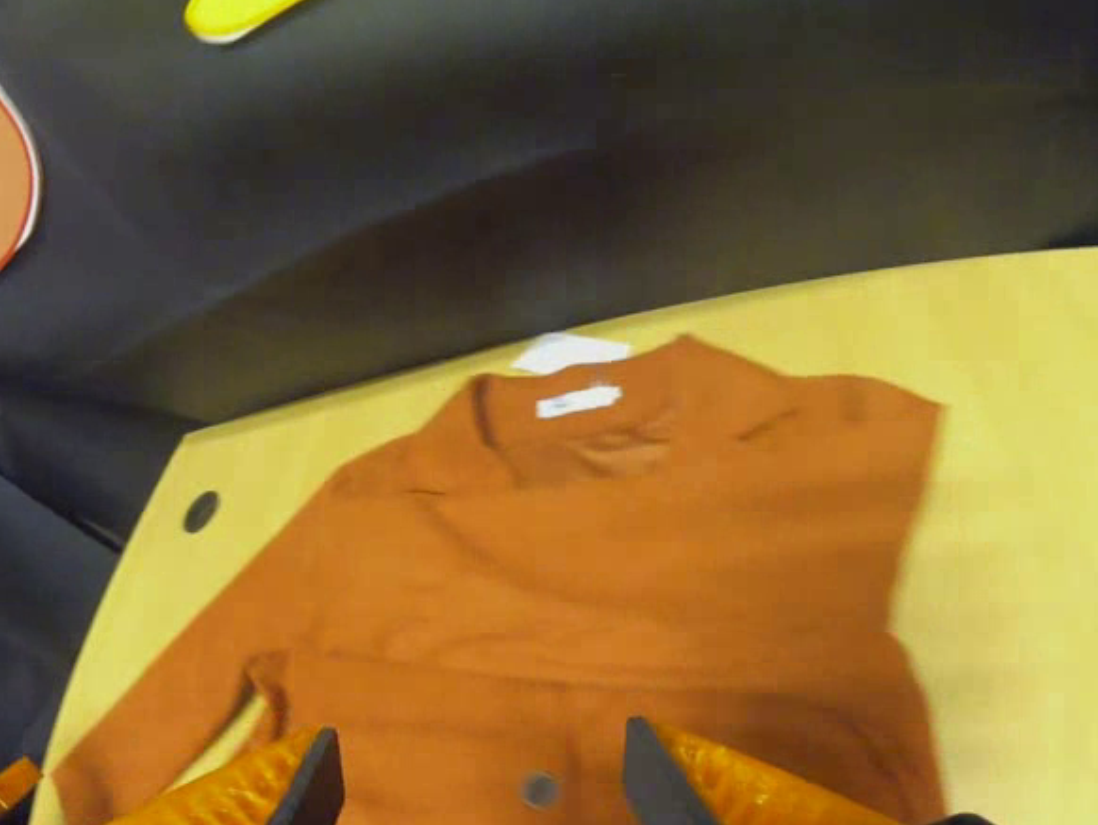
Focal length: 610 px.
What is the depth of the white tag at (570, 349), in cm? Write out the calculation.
Actual size ≈ 8.1 cm
Edges: (515, 360), (609, 342)
Size in pixels = √((609 - 515)² + (360 - 342)²) = 96 px
Depth = focal length · actual size / size in pixels = 610 · 8.1 / 96 = 51.5 cm
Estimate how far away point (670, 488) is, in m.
0.332
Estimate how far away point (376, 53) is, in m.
0.247
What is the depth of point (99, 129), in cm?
28.6
